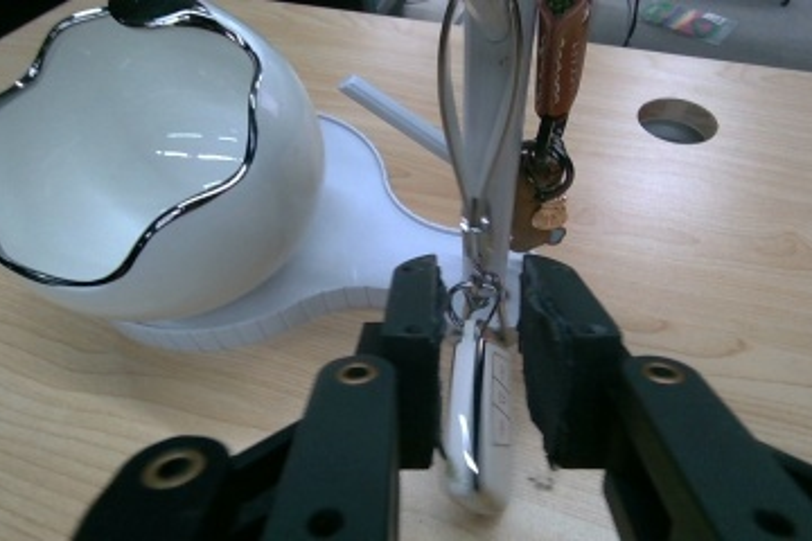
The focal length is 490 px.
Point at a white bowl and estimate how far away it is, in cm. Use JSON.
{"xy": [145, 149], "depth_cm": 23.7}
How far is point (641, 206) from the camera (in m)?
0.271
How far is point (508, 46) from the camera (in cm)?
12.5
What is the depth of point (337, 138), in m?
0.296
